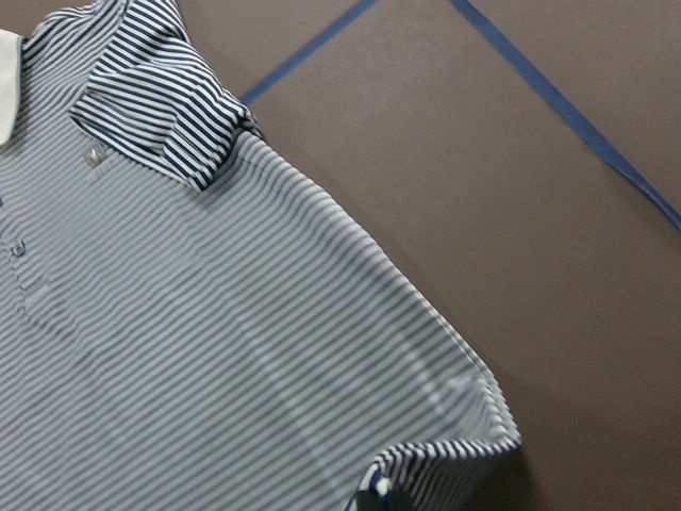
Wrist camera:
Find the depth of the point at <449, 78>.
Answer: 32.4 centimetres.
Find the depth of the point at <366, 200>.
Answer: 32.1 centimetres.
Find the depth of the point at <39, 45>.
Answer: 44.7 centimetres.
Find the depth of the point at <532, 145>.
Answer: 29.8 centimetres.
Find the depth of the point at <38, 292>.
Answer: 37.6 centimetres.
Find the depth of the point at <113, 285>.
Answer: 35.6 centimetres.
